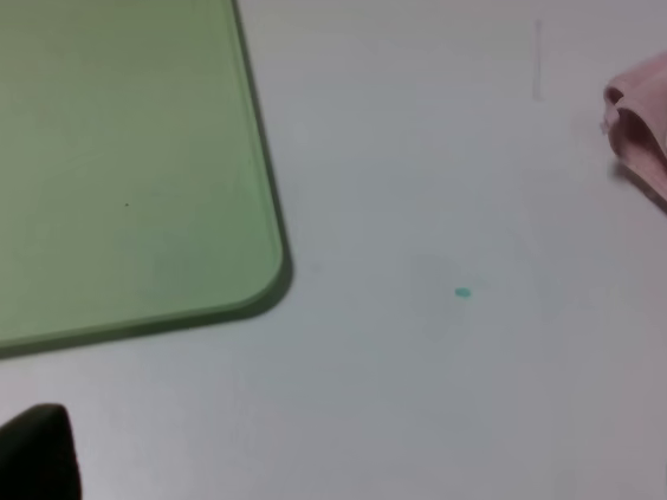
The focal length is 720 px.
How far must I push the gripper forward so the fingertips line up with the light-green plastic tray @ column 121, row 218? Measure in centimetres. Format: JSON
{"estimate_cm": 30.3}
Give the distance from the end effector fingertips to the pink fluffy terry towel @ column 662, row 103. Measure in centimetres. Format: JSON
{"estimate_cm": 38.1}
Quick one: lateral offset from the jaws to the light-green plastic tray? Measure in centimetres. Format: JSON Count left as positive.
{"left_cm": 13.5}
